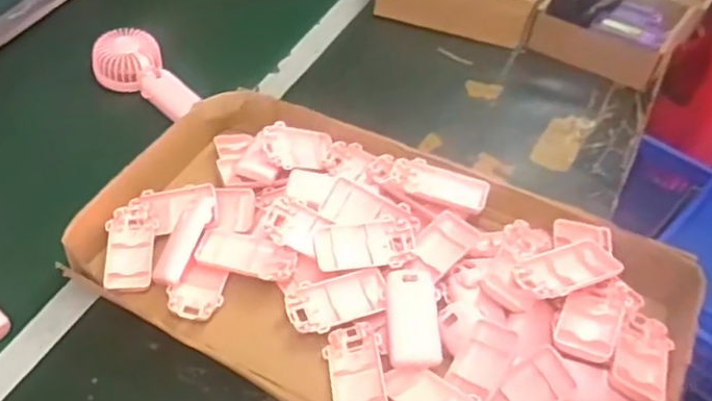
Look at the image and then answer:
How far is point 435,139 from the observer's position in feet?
2.73

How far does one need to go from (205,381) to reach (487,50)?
628mm

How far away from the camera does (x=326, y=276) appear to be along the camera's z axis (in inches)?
24.85

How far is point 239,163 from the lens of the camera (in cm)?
70.7

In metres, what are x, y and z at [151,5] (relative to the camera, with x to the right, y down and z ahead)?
(-0.389, -0.362, 1.260)

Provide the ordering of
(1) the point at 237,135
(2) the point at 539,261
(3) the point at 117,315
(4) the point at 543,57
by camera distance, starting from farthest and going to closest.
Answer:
1. (4) the point at 543,57
2. (1) the point at 237,135
3. (2) the point at 539,261
4. (3) the point at 117,315

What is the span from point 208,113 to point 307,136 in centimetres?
11.7

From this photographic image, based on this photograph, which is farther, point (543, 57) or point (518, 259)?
point (543, 57)

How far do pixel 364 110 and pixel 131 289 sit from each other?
401 millimetres

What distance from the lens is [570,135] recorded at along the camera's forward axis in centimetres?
87.3

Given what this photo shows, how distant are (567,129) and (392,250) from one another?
33.4 cm

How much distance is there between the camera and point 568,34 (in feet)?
3.14

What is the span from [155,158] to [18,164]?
0.35 meters

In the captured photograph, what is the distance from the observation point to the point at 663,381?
1.975 ft

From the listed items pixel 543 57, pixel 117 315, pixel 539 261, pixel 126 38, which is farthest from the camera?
pixel 543 57

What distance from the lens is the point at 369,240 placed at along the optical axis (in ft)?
2.15

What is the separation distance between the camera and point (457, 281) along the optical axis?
2.102 feet

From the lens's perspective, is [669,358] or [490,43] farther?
[490,43]

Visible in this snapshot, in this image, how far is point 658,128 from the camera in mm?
1969

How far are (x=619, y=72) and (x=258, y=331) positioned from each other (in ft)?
1.96

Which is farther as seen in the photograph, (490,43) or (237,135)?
(490,43)

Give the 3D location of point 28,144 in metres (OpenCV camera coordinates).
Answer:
(-0.483, -0.085, 0.938)

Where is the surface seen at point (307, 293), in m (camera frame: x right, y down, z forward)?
(-0.048, 0.086, 0.617)
